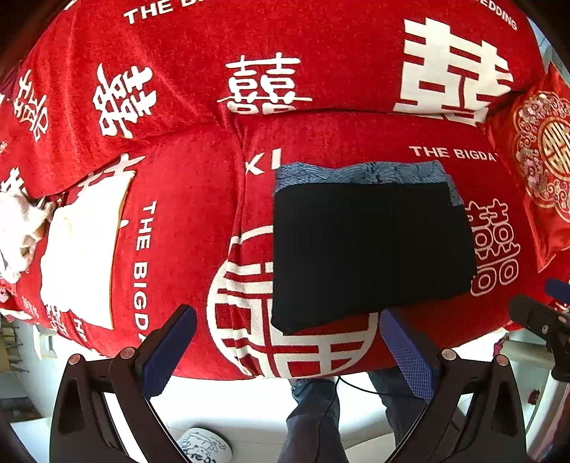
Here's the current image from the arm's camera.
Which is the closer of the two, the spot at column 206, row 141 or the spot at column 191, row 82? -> spot at column 191, row 82
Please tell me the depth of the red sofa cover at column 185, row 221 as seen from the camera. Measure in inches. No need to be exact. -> 14
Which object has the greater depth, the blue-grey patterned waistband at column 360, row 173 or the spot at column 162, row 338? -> blue-grey patterned waistband at column 360, row 173
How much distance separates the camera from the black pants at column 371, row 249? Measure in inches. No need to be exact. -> 9
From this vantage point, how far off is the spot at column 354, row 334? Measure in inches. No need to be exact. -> 11
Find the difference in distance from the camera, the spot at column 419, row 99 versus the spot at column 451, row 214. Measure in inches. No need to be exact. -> 3
